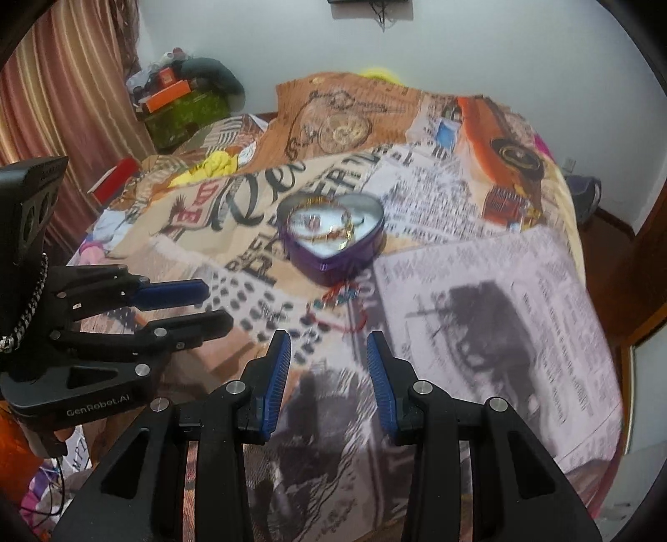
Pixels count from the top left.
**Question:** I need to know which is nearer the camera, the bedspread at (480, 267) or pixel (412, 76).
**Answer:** Out of the bedspread at (480, 267) and pixel (412, 76), closest to the camera is the bedspread at (480, 267).

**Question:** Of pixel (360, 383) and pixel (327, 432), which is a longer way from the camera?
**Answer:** Of the pair pixel (360, 383) and pixel (327, 432), the one farther out is pixel (360, 383).

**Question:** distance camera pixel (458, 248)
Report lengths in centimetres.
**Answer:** Relative to the camera, pixel (458, 248) sits at a depth of 22.8 cm.

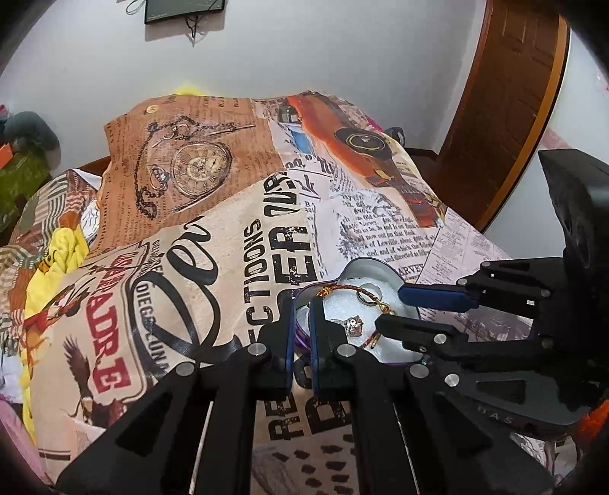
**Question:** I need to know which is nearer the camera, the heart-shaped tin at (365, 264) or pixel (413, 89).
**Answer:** Out of the heart-shaped tin at (365, 264) and pixel (413, 89), closest to the camera is the heart-shaped tin at (365, 264).

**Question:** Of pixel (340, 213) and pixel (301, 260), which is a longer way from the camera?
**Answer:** Of the pair pixel (340, 213) and pixel (301, 260), the one farther out is pixel (340, 213).

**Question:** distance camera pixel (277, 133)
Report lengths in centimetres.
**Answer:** Relative to the camera, pixel (277, 133) sits at a depth of 46.1 cm.

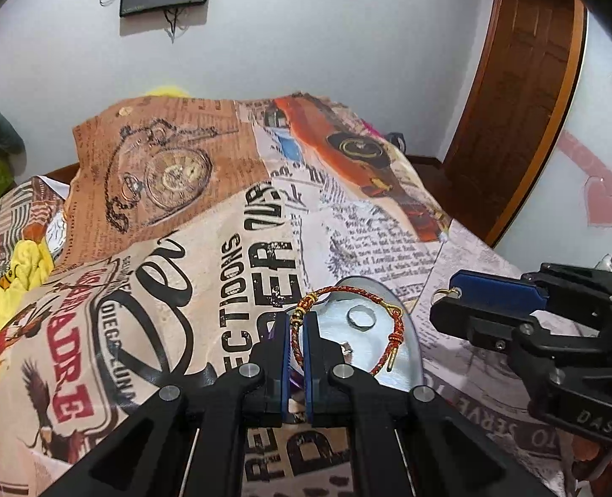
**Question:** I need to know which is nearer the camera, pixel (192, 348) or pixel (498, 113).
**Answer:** Out of pixel (192, 348) and pixel (498, 113), closest to the camera is pixel (192, 348).

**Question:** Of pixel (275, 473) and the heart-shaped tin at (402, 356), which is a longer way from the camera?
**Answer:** Of the pair pixel (275, 473) and the heart-shaped tin at (402, 356), the one farther out is the heart-shaped tin at (402, 356).

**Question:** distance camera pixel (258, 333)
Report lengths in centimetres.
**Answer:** Relative to the camera, pixel (258, 333) sits at a depth of 18.6 cm.

